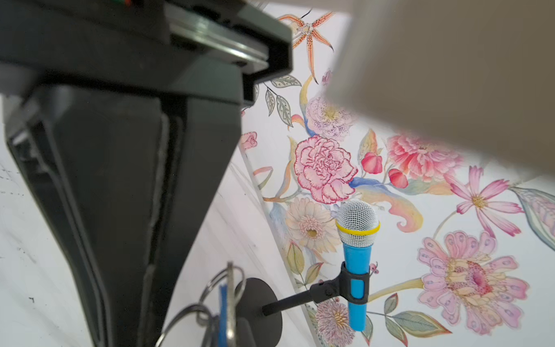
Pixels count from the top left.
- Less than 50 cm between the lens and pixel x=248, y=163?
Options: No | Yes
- No
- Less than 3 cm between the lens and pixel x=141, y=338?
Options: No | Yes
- No
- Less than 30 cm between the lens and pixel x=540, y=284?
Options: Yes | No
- No
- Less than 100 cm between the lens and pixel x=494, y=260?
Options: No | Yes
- Yes
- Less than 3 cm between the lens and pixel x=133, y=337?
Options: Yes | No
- No
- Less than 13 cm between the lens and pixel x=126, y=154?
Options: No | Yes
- Yes
